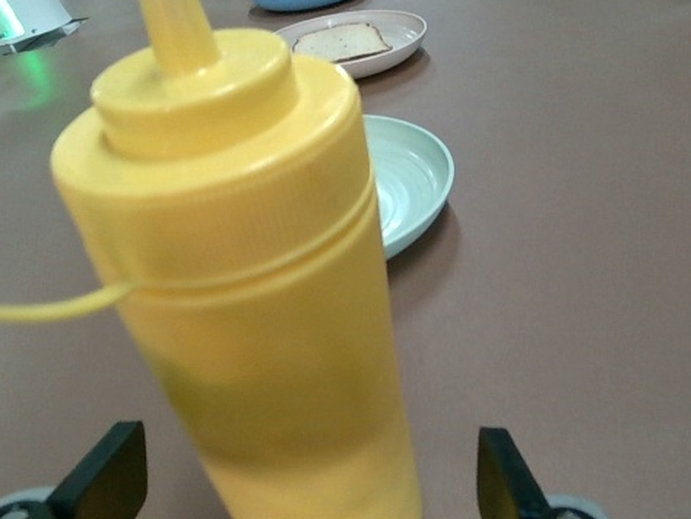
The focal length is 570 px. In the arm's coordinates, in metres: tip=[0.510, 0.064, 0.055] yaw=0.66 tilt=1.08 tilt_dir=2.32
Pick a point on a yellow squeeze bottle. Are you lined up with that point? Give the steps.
Yellow squeeze bottle: pixel (212, 173)
Spot straight below the gripper: (316, 439)
Offset right in the picture ≈ 0.002 m
Offset up in the picture ≈ -0.017 m, ignoring height (the point only appears above the landing spot because of the viewpoint)
Picture right, in the arm's axes = (cos(yaw), sin(yaw)) = (cos(0.66), sin(0.66)) = (0.790, 0.613)
Picture up, in the arm's axes = (-sin(yaw), cos(yaw)) = (-0.613, 0.790)
Move = offset right * picture right + offset up * picture up = 0.002 * (0.790, 0.613) + (-0.017) * (-0.613, 0.790) = (0.012, -0.012) m
New position = tip + move = (0.510, 0.064) + (0.012, -0.012) = (0.522, 0.052) m
Distance to move = sqrt(0.012^2 + (-0.012)^2) = 0.017 m
Lined up (within 0.02 m)? 0.017 < 0.02, so yes
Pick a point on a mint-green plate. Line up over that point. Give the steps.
Mint-green plate: pixel (414, 164)
Spot straight below the gripper: (316, 439)
Offset right in the picture ≈ 0.048 m
Offset up in the picture ≈ 0.248 m
Picture right, in the arm's axes = (cos(yaw), sin(yaw)) = (cos(0.66), sin(0.66)) = (0.790, 0.613)
Picture up, in the arm's axes = (-sin(yaw), cos(yaw)) = (-0.613, 0.790)
Move = offset right * picture right + offset up * picture up = 0.048 * (0.790, 0.613) + 0.248 * (-0.613, 0.790) = (-0.114, 0.225) m
New position = tip + move = (0.510, 0.064) + (-0.114, 0.225) = (0.396, 0.289) m
Distance to move = sqrt((-0.114)^2 + 0.225^2) = 0.252 m
Lined up before moving (within 0.02 m)? 0.252 >= 0.02, so no
